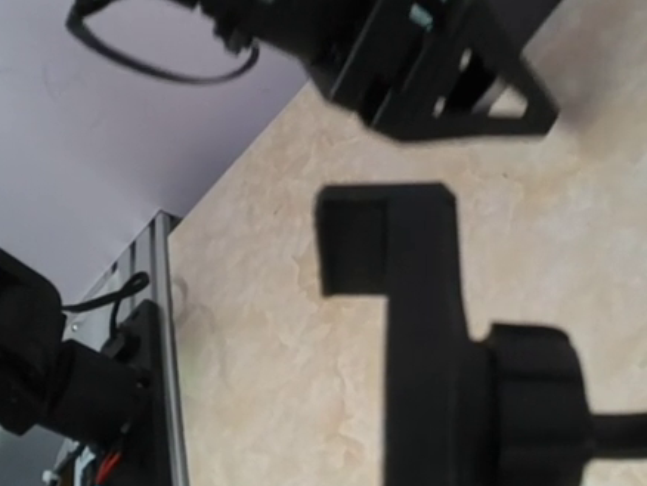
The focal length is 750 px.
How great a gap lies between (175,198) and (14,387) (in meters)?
0.290

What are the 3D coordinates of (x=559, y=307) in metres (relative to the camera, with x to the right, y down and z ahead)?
(0.096, 0.027, 0.299)

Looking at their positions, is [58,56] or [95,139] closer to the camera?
[58,56]

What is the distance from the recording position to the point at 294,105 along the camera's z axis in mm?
587

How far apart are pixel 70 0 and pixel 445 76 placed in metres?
0.391

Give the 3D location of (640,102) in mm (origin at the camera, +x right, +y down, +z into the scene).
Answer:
(142, -63, 318)

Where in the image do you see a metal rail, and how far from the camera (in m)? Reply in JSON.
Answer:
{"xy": [175, 418], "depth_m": 0.481}

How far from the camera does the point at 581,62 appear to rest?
361mm

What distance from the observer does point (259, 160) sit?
0.584 metres

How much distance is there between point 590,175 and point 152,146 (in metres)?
0.430

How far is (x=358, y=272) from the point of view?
0.129 m

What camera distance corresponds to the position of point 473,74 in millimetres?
319

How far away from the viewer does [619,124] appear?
1.054 feet

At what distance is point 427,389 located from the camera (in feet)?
0.290

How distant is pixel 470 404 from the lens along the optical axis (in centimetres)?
9.1

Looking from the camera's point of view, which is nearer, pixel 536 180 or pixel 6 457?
pixel 536 180

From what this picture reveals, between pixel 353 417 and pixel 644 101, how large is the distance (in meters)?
0.200

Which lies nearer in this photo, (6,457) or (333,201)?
(333,201)
